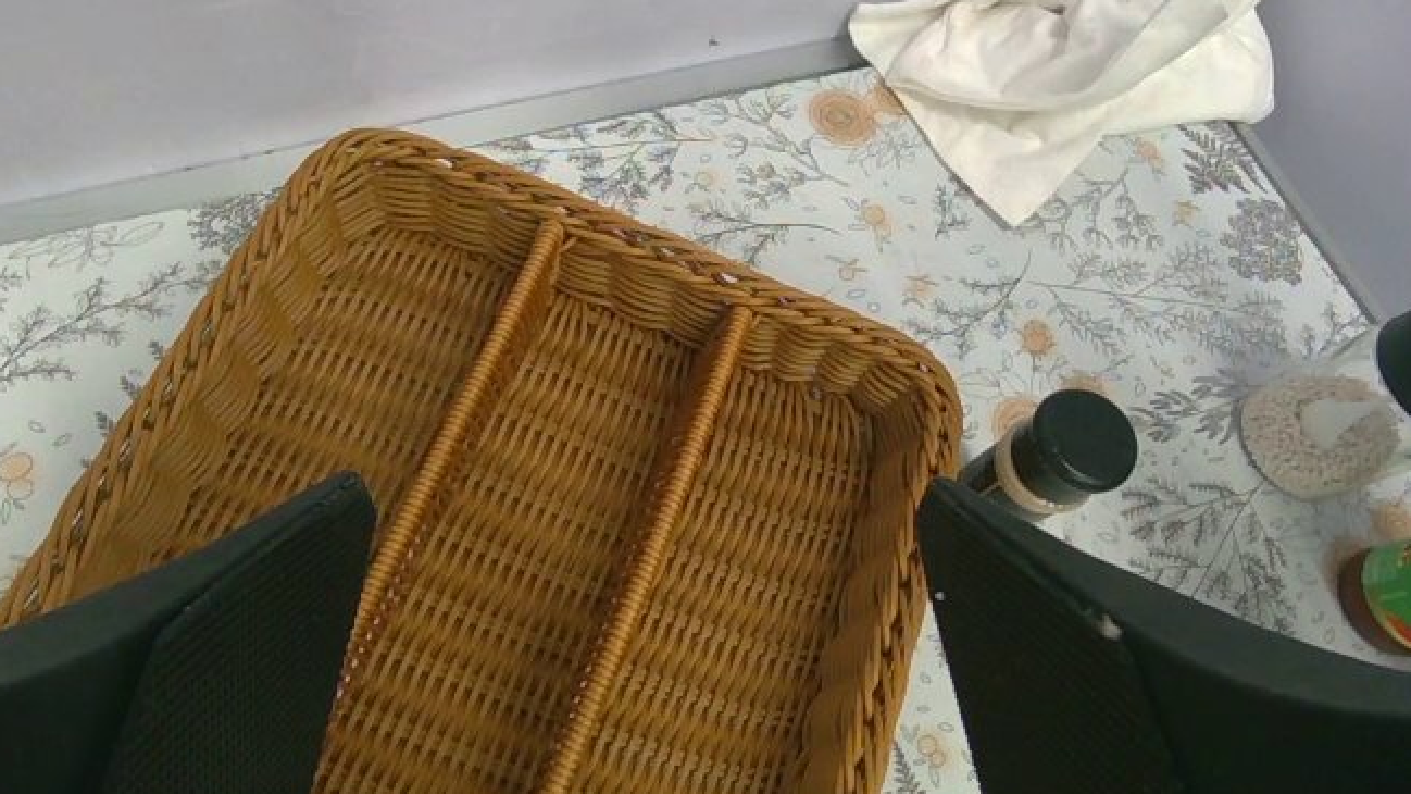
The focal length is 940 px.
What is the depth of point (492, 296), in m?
0.430
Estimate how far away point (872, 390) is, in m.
0.419
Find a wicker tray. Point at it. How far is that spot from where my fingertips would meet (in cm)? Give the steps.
Where the fingertips would meet: pixel (647, 493), depth ≈ 14.9 cm
Wicker tray: pixel (866, 562), depth ≈ 39.4 cm
Ahead = object depth - fingertip depth = 39.4 - 14.9 = 24.5 cm
Right of the fingertips ≈ 8.9 cm
Down from the fingertips ≈ 6.0 cm
Straight-line distance = √(ahead² + right² + down²) = √(24.5² + 8.9² + 6.0²) = 26.7 cm
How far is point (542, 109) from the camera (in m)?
0.510
